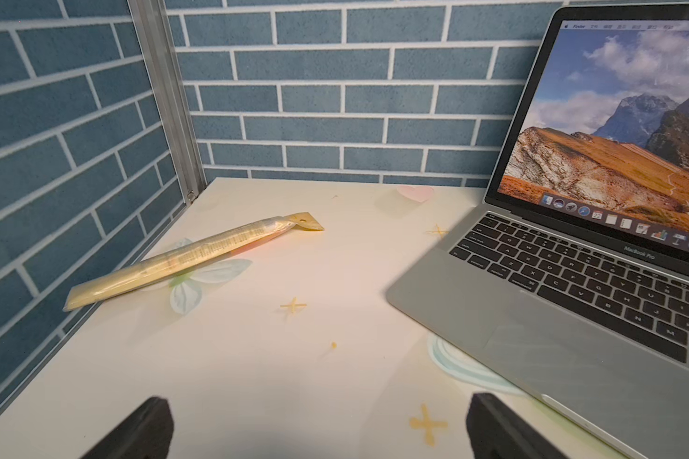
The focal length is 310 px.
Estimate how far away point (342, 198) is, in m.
0.439
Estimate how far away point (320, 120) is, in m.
0.472
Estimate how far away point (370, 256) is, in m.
0.337
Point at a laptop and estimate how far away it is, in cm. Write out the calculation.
Pixel: (602, 282)
Opposite edges: (582, 7), (582, 426)
Apparent size = 426 − 7 = 419 px
Actual size ≈ 35.6 cm
Distance = focal length × actual size / apparent size = 310 × 35.6 / 419 = 26.3 cm
